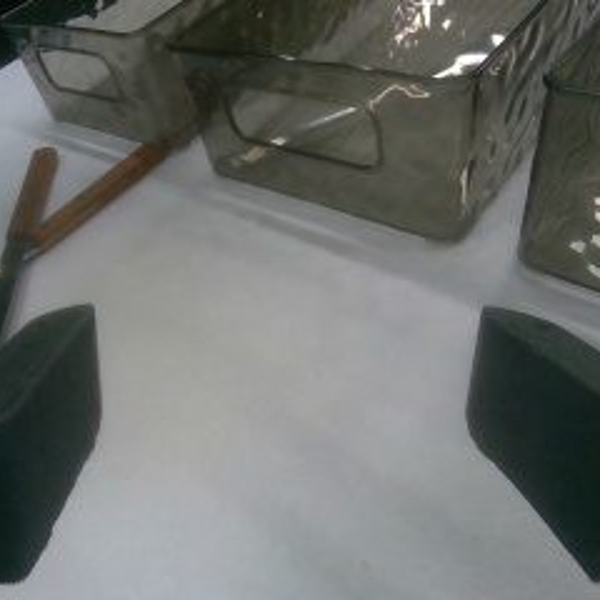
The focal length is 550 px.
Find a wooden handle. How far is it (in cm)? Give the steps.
Location: (143, 158)
Edges: (37, 242), (161, 145)
Apparent size = √((161 - 37)² + (242 - 145)²) = 157 px
Physical size ≈ 9.7 cm
Distance = focal length · physical size / apparent size = 550 · 9.7 / 157 = 34.0 cm
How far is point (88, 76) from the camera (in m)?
0.345
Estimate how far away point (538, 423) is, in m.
0.081
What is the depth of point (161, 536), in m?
0.181
